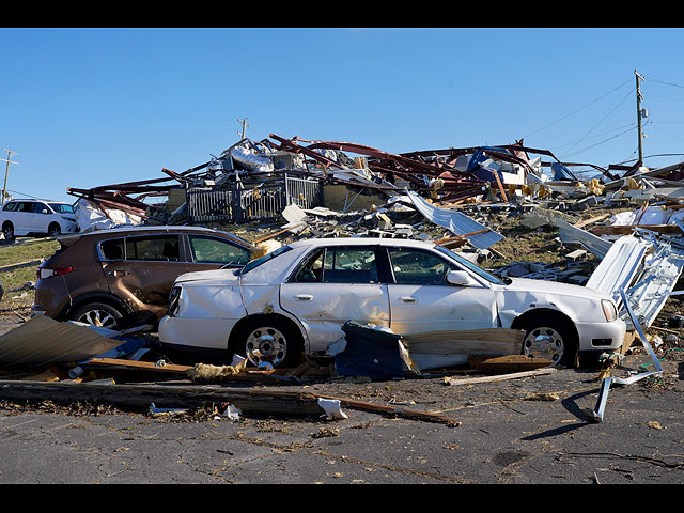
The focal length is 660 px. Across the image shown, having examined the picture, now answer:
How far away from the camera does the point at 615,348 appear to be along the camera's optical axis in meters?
7.25

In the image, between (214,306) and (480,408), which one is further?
(214,306)

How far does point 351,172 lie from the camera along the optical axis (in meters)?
21.2

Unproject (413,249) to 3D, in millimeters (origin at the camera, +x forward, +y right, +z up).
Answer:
(7457, 808, 79)

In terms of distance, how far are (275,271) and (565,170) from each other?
846 inches

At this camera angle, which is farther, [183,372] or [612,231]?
[612,231]

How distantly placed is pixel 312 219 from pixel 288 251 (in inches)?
439

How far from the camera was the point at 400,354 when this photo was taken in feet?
22.5

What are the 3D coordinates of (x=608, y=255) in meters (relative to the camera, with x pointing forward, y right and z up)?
(10.30, 4.19, 0.01)

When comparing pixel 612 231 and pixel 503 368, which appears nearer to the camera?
pixel 503 368

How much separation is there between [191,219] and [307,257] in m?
13.9

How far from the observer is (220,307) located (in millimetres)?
7176

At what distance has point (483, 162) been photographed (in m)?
24.8

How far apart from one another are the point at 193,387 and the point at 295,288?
1.67 metres

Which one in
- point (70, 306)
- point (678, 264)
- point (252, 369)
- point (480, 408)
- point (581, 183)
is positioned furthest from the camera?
point (581, 183)

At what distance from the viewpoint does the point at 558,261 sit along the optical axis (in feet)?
41.9

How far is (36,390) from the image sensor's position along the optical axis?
6.23 meters

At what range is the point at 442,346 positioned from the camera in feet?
23.1

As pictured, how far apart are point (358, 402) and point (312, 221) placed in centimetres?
1270

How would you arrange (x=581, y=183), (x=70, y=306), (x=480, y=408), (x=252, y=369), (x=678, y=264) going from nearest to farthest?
(x=480, y=408), (x=252, y=369), (x=70, y=306), (x=678, y=264), (x=581, y=183)

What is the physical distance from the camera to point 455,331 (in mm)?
7031

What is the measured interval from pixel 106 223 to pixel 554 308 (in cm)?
1890

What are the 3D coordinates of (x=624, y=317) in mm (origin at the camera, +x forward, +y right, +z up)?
(8875, 3824, -831)
